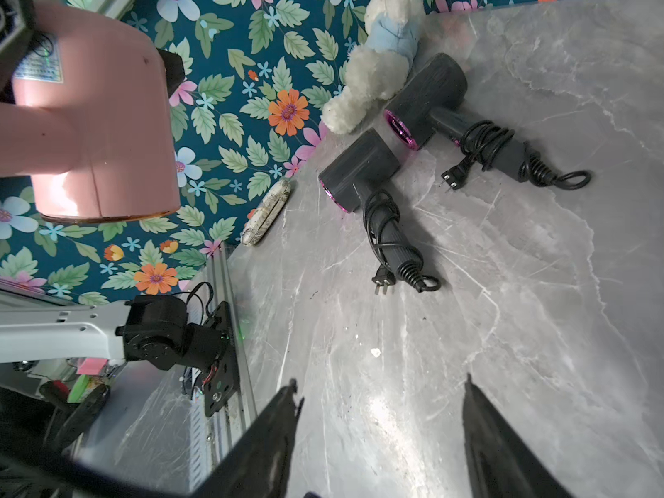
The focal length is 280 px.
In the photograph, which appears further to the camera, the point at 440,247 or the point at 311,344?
the point at 311,344

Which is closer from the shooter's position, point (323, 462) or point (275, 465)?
point (275, 465)

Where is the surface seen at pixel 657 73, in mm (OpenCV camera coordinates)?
(331, -167, 235)

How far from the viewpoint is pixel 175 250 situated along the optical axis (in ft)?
2.53

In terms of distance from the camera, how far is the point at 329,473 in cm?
30.3

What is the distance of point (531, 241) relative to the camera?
10.02 inches

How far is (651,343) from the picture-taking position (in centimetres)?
17.0

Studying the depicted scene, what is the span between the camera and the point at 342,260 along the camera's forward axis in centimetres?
43.7

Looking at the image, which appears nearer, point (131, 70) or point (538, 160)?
point (131, 70)

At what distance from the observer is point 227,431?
44.3 cm

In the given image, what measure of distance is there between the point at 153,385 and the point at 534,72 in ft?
2.93

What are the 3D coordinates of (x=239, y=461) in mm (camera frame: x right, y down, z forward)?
(-20, 45, 68)

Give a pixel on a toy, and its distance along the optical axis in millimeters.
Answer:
(372, 74), 416 millimeters

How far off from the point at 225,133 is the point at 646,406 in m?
0.77

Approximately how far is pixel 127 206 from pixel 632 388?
0.36 meters

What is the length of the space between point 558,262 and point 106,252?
2.841 feet

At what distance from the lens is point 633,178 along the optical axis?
0.21 m

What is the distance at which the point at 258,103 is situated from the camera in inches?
26.16
